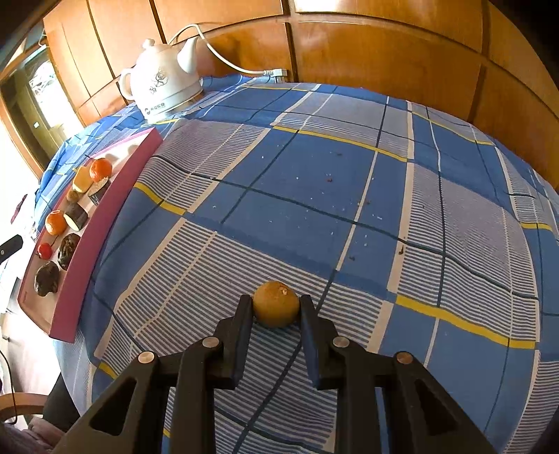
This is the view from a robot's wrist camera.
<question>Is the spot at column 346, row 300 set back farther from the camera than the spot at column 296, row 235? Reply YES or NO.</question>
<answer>NO</answer>
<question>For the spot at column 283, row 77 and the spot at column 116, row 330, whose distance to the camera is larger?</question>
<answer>The spot at column 283, row 77</answer>
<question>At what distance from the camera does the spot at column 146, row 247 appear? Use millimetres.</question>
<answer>162 mm</answer>
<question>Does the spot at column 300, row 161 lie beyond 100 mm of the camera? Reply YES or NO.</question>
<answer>YES</answer>
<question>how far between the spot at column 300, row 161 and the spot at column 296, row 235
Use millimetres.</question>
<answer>88 mm</answer>
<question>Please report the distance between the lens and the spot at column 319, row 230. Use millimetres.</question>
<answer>154 mm</answer>
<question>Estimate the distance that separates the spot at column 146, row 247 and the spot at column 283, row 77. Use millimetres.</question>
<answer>426 mm</answer>
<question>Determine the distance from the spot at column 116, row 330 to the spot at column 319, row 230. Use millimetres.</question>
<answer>174 mm</answer>
